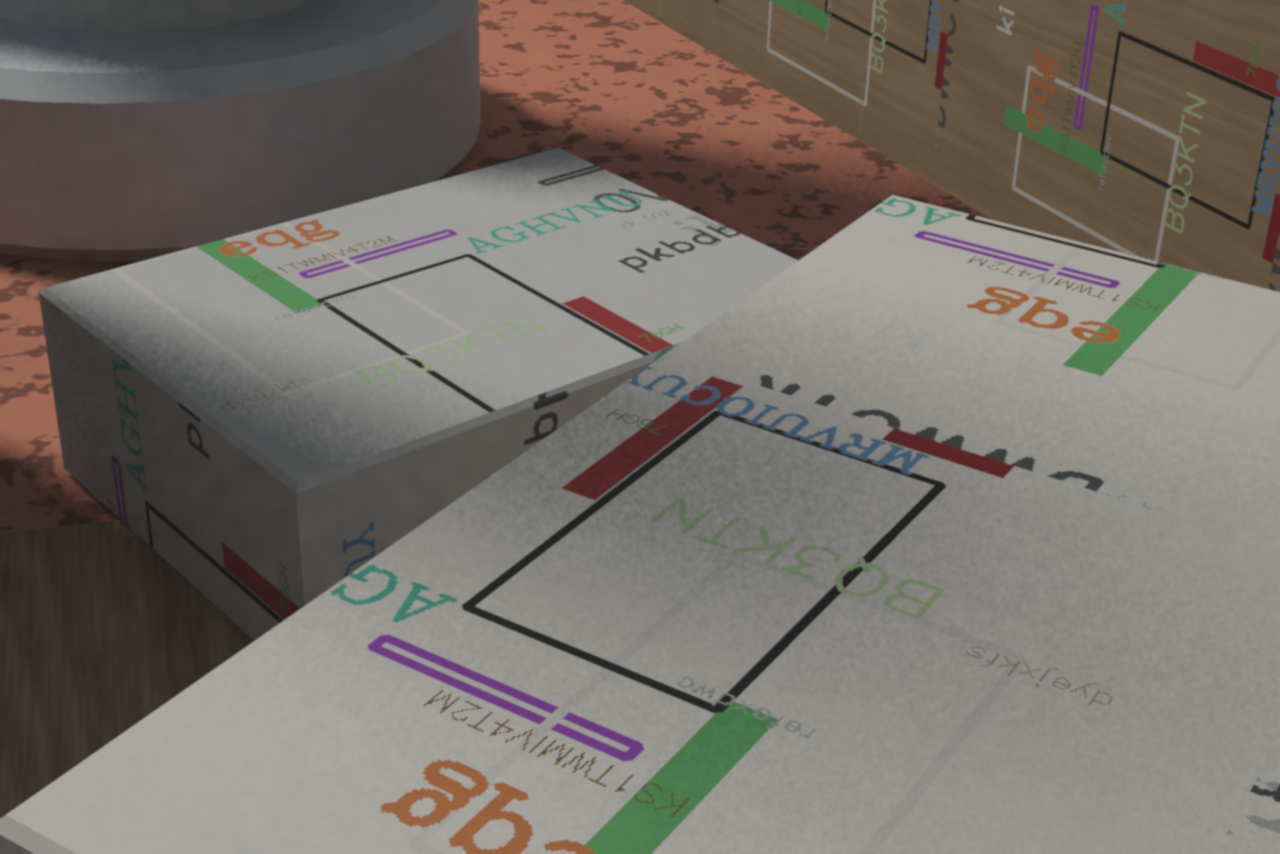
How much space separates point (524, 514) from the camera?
14.1cm

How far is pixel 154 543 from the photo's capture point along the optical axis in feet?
0.825

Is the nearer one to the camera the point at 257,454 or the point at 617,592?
the point at 617,592

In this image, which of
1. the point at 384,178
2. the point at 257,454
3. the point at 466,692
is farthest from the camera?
the point at 384,178

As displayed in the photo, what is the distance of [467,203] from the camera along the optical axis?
28.6cm

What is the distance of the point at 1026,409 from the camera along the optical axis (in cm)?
15.7

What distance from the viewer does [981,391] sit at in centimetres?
16.0

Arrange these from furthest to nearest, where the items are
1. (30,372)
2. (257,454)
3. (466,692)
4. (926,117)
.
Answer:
(926,117) > (30,372) > (257,454) > (466,692)

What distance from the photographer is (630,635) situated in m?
0.128

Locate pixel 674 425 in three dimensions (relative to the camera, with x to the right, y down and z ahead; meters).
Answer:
(0.003, 0.000, 0.153)

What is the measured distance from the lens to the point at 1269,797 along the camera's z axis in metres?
0.115

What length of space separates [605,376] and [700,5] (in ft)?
2.216

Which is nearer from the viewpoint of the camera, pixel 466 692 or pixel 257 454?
pixel 466 692

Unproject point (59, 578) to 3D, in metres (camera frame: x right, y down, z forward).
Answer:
(-0.077, 0.020, 0.247)

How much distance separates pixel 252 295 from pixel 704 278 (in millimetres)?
63

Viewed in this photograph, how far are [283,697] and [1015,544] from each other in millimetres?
55

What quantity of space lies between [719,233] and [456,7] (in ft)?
0.361

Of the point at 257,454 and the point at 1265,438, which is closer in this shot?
the point at 1265,438

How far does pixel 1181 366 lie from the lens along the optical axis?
0.542 ft

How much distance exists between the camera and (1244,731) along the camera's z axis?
120 mm

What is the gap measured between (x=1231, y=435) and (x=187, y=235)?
0.221 meters

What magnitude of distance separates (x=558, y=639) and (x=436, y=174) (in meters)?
0.245

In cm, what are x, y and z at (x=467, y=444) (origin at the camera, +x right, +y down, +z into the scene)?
(-2.1, 0.2, 22.7)
